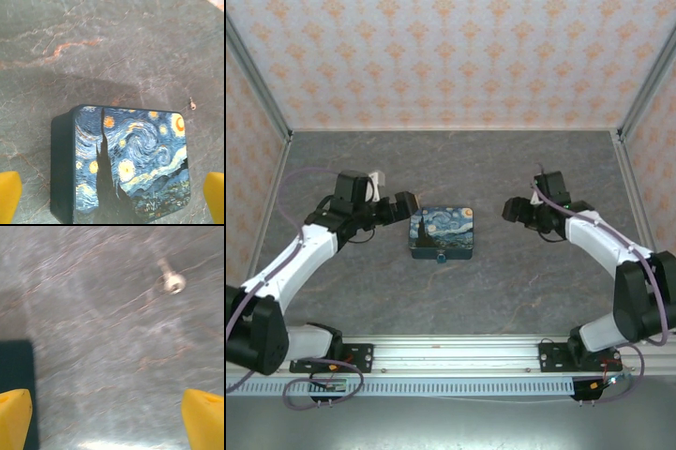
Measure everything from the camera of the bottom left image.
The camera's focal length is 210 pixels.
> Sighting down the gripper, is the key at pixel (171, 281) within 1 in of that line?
no
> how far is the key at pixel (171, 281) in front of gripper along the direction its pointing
about 3.8 in
